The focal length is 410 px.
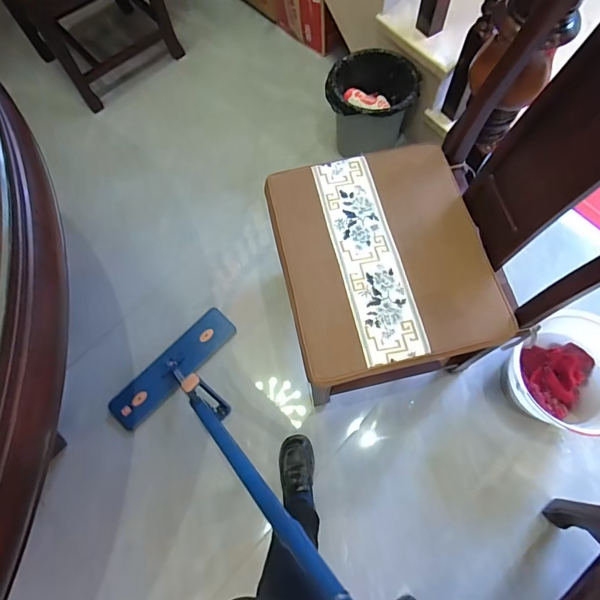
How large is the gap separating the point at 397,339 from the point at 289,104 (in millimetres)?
1197

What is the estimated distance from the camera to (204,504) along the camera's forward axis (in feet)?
3.503

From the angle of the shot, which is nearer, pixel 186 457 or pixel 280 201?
pixel 280 201

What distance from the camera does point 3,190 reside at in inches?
19.80

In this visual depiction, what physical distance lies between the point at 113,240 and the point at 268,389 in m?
0.747

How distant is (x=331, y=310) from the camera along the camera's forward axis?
74.9cm

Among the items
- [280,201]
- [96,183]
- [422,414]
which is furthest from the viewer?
[96,183]

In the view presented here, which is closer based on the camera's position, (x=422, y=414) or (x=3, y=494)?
(x=3, y=494)

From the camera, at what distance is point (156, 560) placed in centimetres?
101.9

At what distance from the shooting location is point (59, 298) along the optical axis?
55.1cm

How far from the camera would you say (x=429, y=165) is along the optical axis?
837 mm

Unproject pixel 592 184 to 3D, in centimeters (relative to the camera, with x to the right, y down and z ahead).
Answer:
(40.2, -15.9, 56.8)

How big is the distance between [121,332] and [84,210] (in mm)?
509

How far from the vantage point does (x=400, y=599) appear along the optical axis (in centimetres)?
99.3

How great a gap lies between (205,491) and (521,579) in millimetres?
814

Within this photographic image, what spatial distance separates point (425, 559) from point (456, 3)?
1505mm

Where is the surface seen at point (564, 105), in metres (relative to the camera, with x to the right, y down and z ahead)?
(0.375, -0.275, 0.586)

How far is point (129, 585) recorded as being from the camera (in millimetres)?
997

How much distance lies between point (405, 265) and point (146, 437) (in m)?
0.833

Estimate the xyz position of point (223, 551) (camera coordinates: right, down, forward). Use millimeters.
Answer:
(-194, 638, 1049)

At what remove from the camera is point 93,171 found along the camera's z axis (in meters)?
1.496

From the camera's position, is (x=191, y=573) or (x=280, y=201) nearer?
(x=280, y=201)

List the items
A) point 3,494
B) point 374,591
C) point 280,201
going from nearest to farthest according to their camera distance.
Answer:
point 3,494 → point 280,201 → point 374,591
